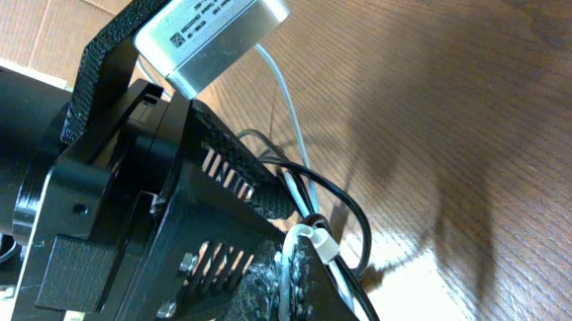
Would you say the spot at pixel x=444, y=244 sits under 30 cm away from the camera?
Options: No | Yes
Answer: Yes
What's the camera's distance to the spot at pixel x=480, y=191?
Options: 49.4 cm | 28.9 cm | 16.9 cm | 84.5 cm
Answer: 16.9 cm
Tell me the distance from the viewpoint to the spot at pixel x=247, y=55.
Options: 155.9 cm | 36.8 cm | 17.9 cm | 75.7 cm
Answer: 36.8 cm
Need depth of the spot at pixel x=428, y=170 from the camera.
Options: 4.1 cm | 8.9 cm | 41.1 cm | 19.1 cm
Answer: 19.1 cm
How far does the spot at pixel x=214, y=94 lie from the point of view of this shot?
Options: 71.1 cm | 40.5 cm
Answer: 40.5 cm
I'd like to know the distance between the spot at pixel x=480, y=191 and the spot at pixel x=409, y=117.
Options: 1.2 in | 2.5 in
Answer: 2.5 in
